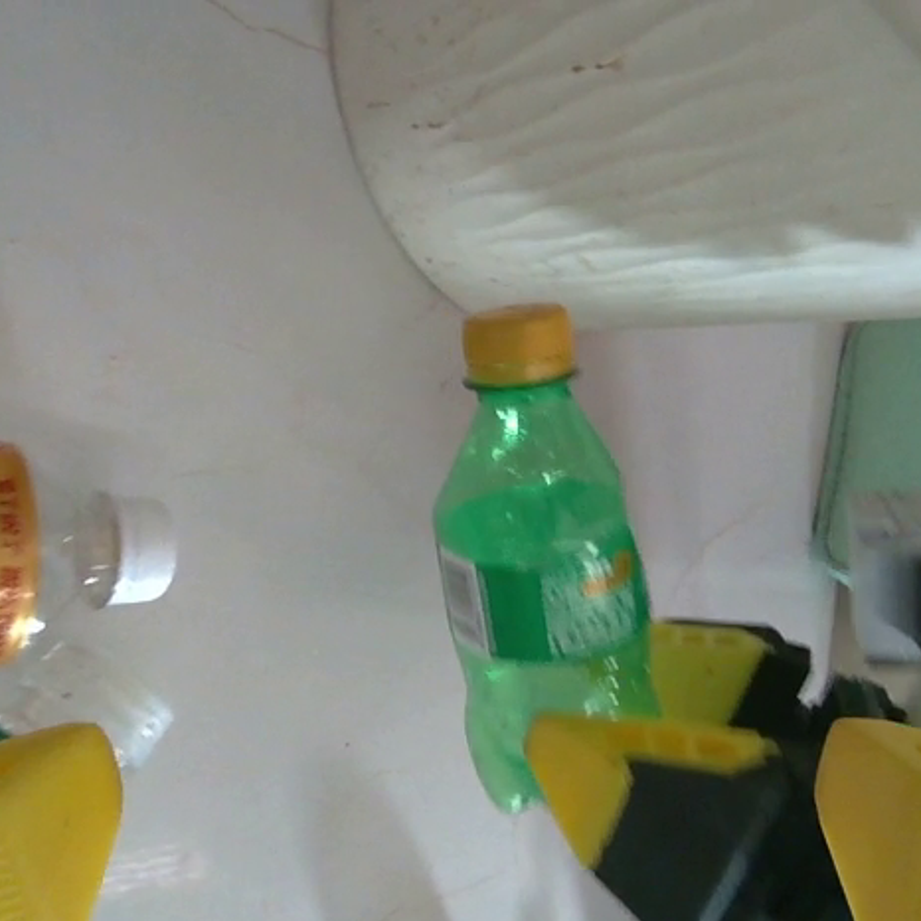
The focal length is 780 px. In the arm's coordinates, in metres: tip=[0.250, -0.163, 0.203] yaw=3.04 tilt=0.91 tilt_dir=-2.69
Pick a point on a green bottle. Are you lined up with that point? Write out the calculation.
Green bottle: at (546, 601)
Going straight down, the gripper lands at: (52, 618)
Offset right in the picture ≈ 0.102 m
Offset up in the picture ≈ -0.002 m
Picture right, in the arm's axes = (cos(yaw), sin(yaw)) = (cos(3.04), sin(3.04)) = (-0.995, 0.101)
Picture up, in the arm's axes = (-sin(yaw), cos(yaw)) = (-0.101, -0.995)
Move = offset right * picture right + offset up * picture up = 0.102 * (-0.995, 0.101) + (-0.002) * (-0.101, -0.995) = (-0.101, 0.012) m
New position = tip + move = (0.250, -0.163) + (-0.101, 0.012) = (0.149, -0.151) m
Distance to move = sqrt((-0.101)^2 + 0.012^2) = 0.102 m
Lined up (within 0.02 m)? 0.102 >= 0.02, so no
